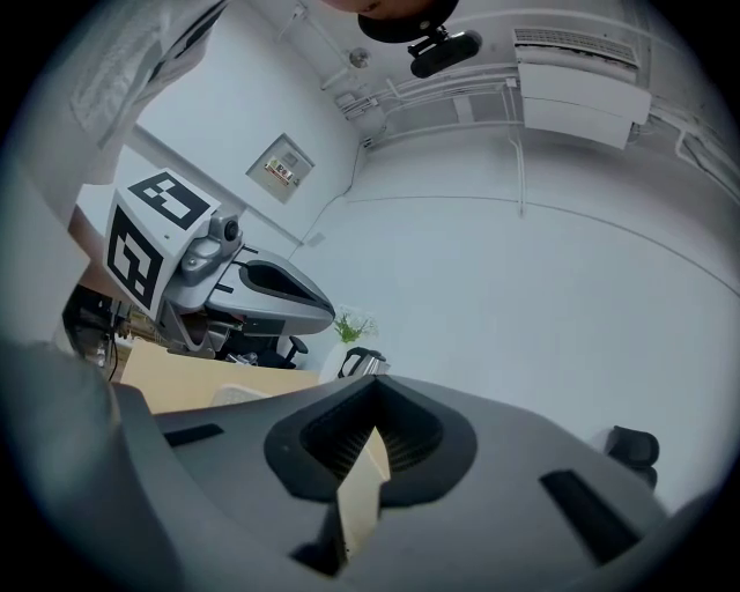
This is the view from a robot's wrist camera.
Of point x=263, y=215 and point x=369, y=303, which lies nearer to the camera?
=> point x=369, y=303
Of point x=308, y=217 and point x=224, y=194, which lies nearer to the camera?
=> point x=224, y=194
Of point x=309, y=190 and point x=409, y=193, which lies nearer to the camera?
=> point x=409, y=193
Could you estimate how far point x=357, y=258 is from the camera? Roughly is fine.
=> 136 cm
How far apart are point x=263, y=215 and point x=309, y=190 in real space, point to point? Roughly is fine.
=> 54 cm
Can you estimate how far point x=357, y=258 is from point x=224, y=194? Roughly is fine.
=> 125 cm
